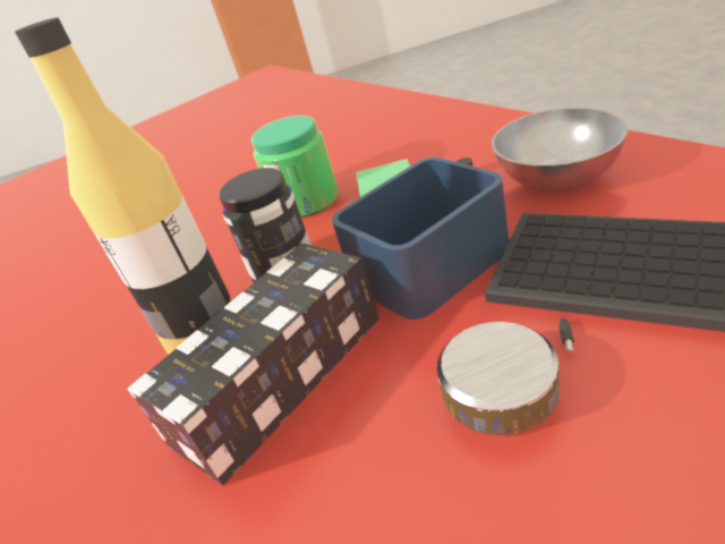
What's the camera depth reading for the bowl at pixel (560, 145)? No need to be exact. 27 inches
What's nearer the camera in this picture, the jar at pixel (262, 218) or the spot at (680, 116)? the jar at pixel (262, 218)
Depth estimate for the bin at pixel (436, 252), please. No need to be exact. 19 inches
